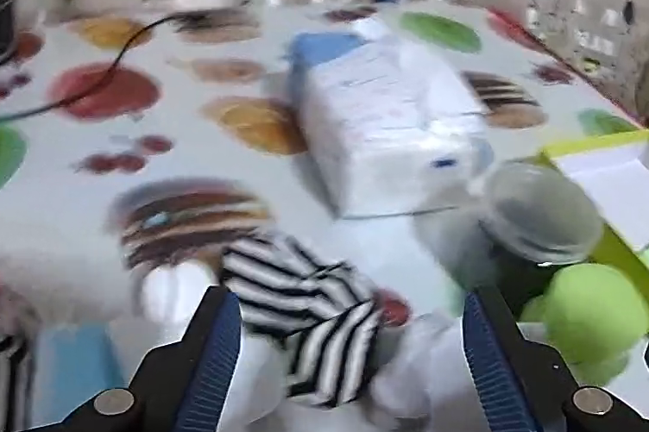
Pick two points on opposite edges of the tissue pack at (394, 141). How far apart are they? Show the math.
Real size ≈ 11.9 cm
Opposite edges: (375, 37), (408, 215)
Size in pixels = √((408 - 375)² + (215 - 37)²) = 181 px
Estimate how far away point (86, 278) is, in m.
0.254
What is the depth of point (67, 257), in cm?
26.1
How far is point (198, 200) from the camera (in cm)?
31.4
